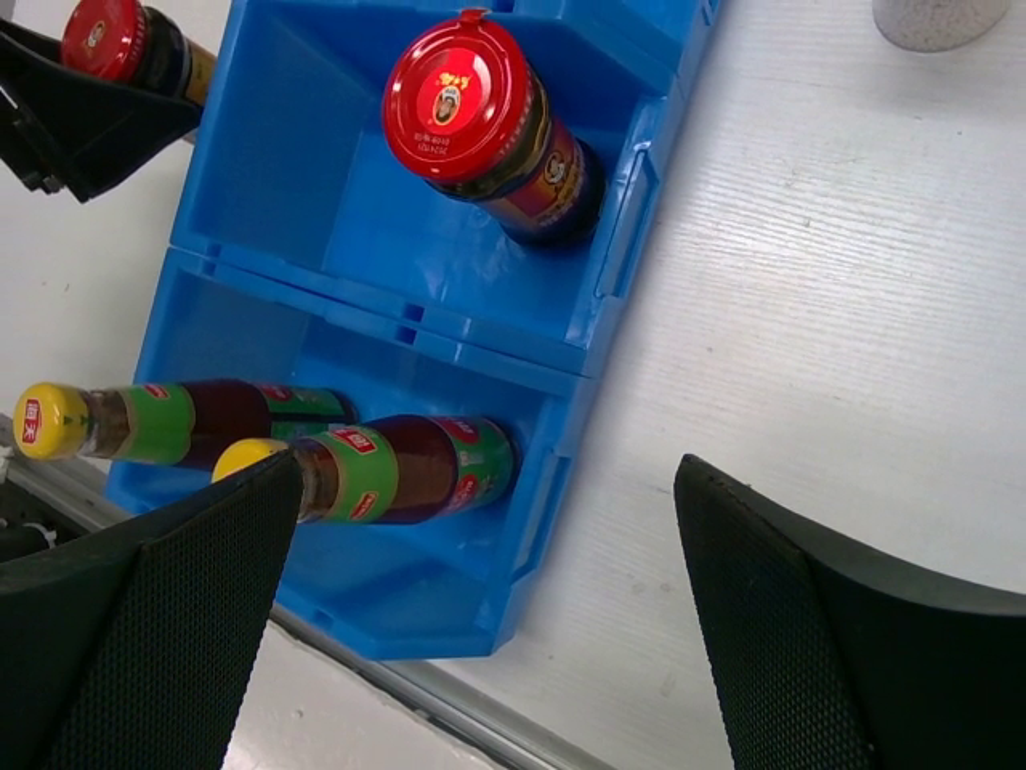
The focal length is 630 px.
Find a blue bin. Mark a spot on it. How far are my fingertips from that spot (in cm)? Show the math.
Where the fingertips would meet: at (486, 464), depth ≈ 14.9 cm
Blue bin: at (300, 199), depth ≈ 40.9 cm
Forward = object depth − fingertip depth = 40.9 − 14.9 = 26.0 cm
Right of the fingertips ≈ -13.3 cm
Down from the fingertips ≈ -14.4 cm
Distance = √(forward² + right² + down²) = √(26.0² + (-13.3)² + (-14.4)²) = 32.6 cm
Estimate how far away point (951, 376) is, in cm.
29.4
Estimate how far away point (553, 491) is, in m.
0.341
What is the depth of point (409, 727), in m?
0.396
